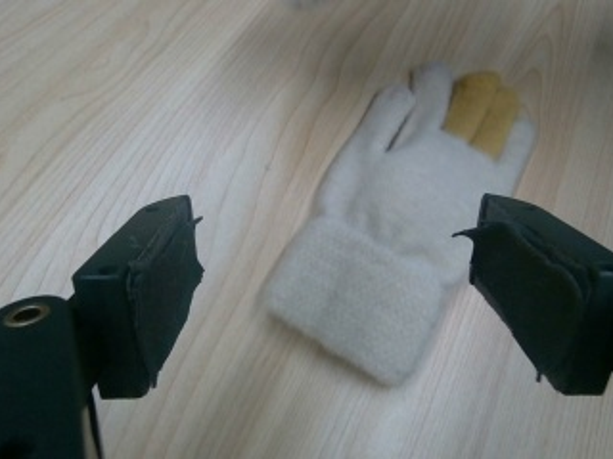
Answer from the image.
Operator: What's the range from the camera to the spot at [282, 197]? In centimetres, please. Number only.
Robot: 22.0
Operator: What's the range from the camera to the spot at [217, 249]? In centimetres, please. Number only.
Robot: 20.3
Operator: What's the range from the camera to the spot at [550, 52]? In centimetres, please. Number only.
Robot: 30.2
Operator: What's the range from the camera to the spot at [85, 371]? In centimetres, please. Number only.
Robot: 6.0
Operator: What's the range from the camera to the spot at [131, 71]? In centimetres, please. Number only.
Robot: 24.6
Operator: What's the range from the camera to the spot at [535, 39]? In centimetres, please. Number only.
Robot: 30.6
